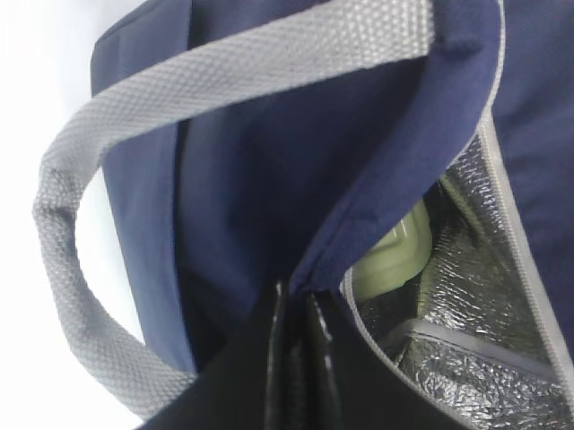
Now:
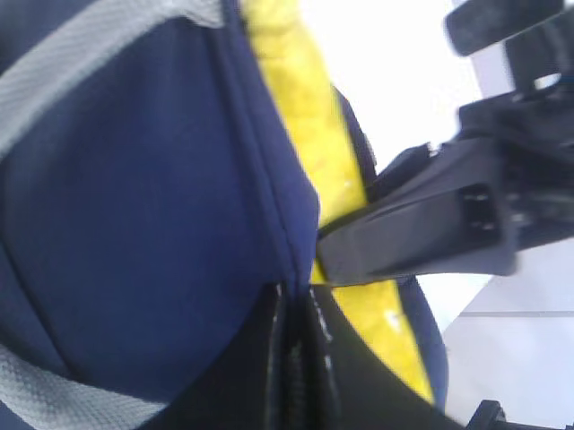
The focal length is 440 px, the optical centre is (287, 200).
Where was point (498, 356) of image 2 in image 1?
out of view
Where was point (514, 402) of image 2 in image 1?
out of view
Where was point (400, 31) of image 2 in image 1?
out of view
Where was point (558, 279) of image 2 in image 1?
out of view
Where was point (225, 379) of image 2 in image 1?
on the gripper
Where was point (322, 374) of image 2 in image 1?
on the gripper
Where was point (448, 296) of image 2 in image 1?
out of view
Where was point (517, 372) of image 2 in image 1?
out of view
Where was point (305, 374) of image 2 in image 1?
on the gripper
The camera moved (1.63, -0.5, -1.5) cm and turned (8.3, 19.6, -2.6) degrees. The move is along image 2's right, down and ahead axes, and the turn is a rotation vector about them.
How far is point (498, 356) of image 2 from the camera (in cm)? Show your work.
In image 1: out of view, so can't triangulate
Depth by eye ≈ 102.3 cm
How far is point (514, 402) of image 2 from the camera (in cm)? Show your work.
In image 1: out of view, so can't triangulate
Depth by eye ≈ 103.1 cm
